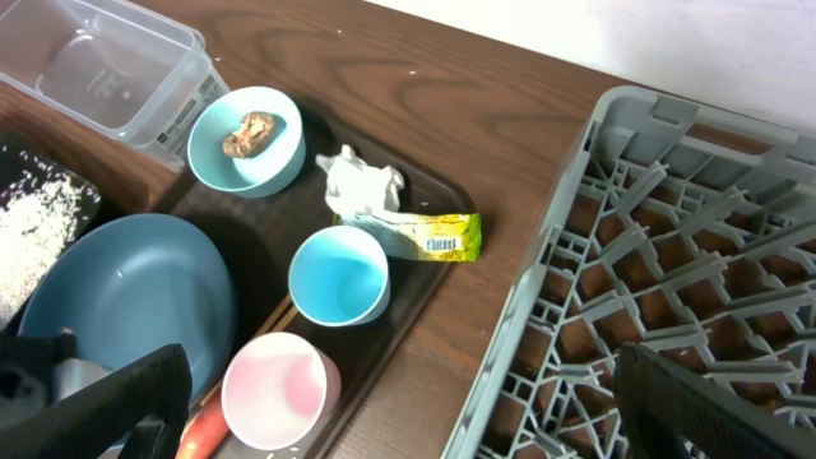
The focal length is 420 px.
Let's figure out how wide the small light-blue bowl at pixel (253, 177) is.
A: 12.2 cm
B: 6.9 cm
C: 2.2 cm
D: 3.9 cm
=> A
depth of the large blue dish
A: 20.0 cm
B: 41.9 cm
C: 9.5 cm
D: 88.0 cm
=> B
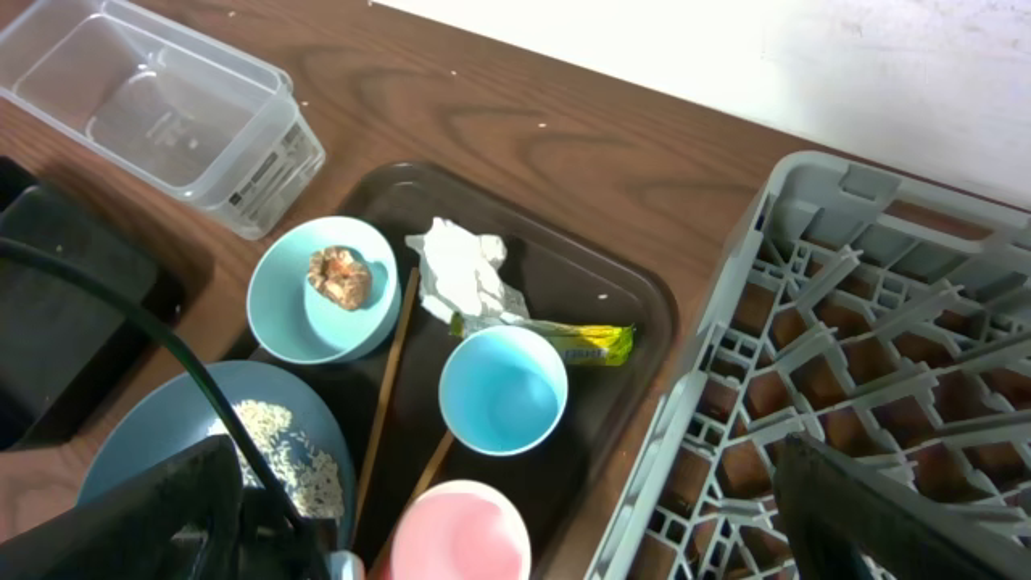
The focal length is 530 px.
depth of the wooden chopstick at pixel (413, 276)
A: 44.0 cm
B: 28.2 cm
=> A
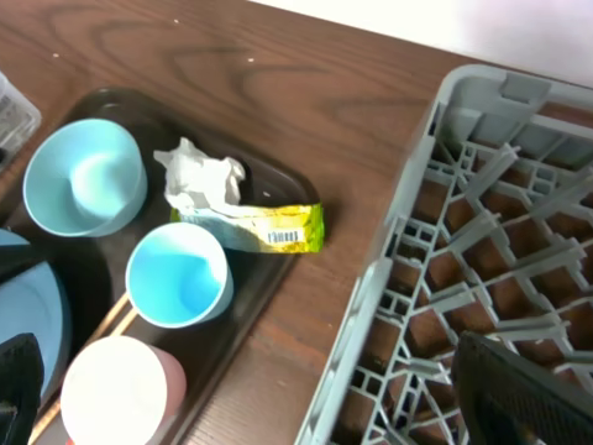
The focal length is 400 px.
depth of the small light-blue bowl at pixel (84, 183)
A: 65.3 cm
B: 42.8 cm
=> B
